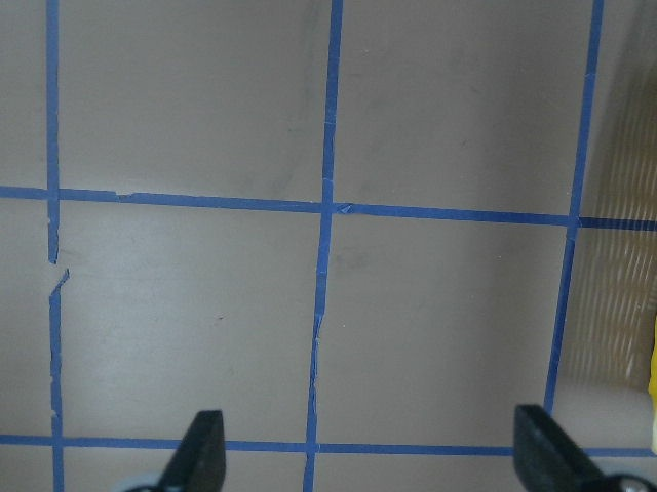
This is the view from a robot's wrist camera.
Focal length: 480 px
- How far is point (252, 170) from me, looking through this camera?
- Approximately 43.6cm.
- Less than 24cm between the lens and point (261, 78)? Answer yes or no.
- No.
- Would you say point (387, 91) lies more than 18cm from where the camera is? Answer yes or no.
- Yes.
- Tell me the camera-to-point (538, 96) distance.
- Approximately 44.1cm.
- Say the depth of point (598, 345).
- Approximately 48.1cm.
